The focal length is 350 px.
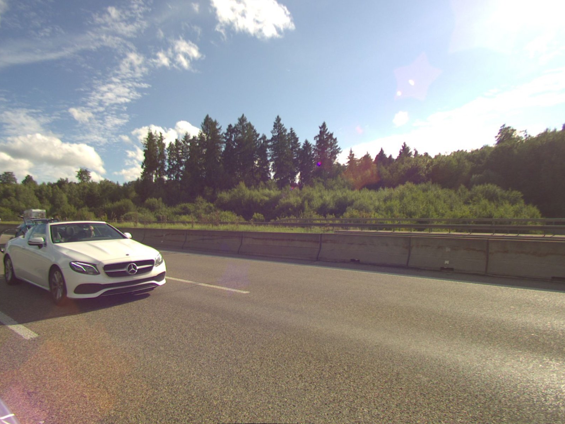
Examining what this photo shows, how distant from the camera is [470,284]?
783cm

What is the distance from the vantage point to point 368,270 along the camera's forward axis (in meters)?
9.79

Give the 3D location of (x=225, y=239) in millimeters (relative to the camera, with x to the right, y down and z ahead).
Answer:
(-2278, 1069, 13975)

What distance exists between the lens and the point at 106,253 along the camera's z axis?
7153 mm

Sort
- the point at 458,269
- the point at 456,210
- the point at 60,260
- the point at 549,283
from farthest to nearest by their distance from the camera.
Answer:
the point at 456,210, the point at 458,269, the point at 549,283, the point at 60,260

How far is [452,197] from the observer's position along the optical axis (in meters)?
75.7

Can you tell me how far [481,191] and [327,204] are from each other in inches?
1177

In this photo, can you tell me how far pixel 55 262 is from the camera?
6.55 meters

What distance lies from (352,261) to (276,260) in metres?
2.58

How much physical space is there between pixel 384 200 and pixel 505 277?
223ft

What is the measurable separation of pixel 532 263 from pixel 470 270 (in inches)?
47.0

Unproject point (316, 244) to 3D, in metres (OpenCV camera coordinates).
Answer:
(1.09, 1.02, 11.47)

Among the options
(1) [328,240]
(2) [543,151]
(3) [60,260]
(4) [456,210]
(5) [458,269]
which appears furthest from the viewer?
(2) [543,151]

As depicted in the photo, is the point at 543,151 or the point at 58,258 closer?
the point at 58,258

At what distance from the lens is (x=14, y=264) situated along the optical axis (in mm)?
6871

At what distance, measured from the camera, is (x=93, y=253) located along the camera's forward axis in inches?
274

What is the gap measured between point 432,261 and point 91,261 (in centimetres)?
805

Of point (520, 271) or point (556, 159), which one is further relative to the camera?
point (556, 159)

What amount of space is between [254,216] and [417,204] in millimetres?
31813

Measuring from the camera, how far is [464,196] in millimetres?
78730

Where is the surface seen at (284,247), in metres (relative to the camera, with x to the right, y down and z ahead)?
(0.04, 1.18, 12.23)

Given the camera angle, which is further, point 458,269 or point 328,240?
point 328,240

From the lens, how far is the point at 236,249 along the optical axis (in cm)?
1348
